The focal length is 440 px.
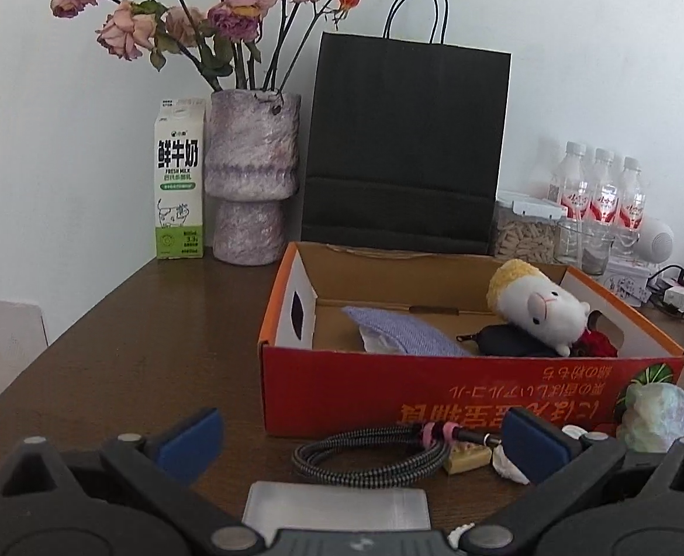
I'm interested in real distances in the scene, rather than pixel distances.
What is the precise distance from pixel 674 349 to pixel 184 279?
1.797 feet

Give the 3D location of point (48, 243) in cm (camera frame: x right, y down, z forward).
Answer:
(-57.6, -7.6, 71.7)

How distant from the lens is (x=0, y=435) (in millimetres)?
232

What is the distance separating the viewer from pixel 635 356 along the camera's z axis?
329 mm

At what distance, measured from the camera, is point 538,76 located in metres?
0.604

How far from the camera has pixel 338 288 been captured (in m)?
0.483

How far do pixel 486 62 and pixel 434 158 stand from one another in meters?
0.150

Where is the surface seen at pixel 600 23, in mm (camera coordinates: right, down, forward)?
(435, -450, 560)

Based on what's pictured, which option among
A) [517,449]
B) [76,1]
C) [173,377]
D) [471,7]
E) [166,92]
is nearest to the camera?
[517,449]

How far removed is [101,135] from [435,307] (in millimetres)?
622

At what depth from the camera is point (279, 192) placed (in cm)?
57.5

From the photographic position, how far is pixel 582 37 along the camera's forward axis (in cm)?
57.4

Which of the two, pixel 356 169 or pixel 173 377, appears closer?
pixel 173 377

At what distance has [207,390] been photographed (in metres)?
0.323

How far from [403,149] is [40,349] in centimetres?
85.1

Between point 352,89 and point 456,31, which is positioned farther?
point 456,31

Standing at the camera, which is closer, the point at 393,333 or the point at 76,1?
the point at 393,333

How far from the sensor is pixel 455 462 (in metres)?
0.247

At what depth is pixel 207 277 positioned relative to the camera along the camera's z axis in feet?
1.815

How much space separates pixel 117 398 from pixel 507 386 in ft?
0.940

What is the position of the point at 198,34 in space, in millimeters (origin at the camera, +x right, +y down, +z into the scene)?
(-194, -327, 498)

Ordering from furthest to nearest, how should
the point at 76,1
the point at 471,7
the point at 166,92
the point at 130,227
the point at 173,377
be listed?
the point at 130,227 > the point at 166,92 > the point at 471,7 > the point at 76,1 > the point at 173,377

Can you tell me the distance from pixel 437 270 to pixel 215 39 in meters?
0.400
